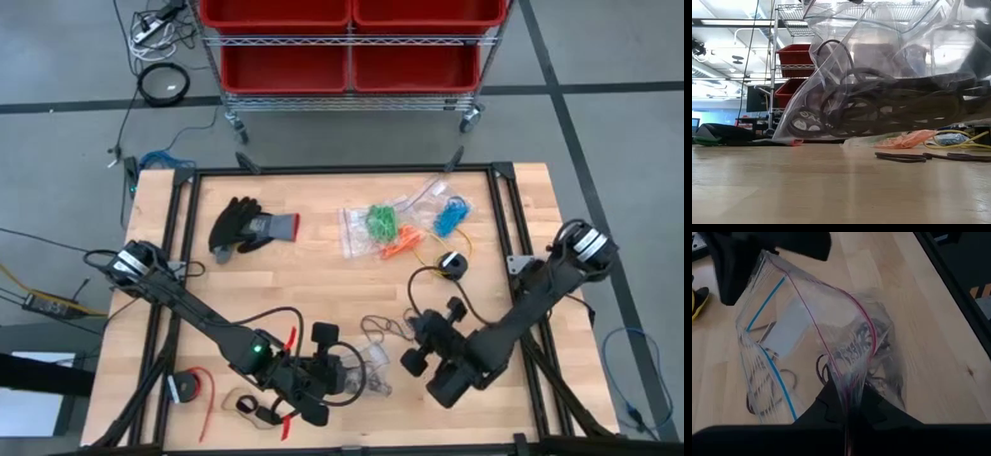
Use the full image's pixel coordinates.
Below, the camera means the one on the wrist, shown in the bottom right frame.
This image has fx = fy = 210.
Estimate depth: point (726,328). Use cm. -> 33.6 cm
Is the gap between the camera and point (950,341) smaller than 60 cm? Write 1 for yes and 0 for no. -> 1
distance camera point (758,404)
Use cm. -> 26.0 cm
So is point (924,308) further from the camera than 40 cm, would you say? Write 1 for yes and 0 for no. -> 0
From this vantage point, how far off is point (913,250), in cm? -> 32.5 cm
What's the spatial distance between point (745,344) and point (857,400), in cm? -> 27.8 cm
